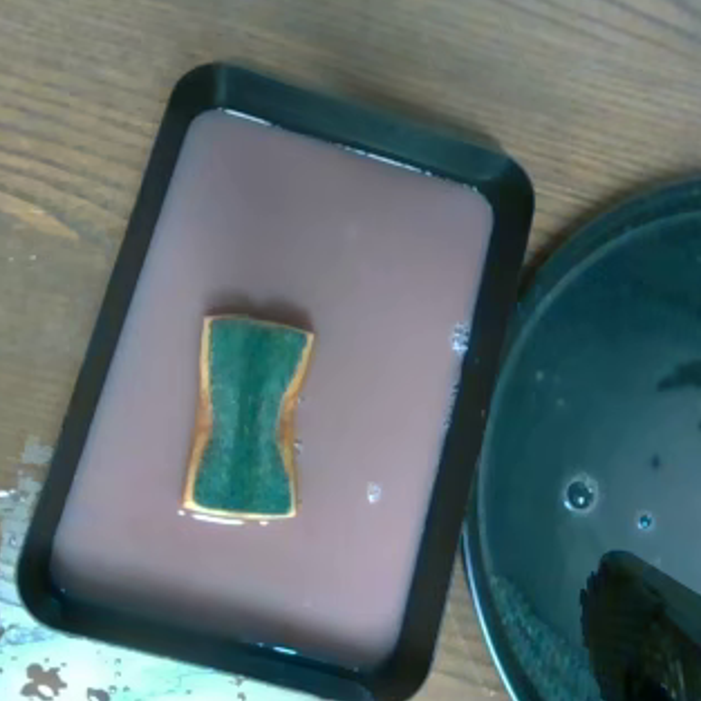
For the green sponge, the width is 43 mm.
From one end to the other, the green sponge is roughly 94 mm.
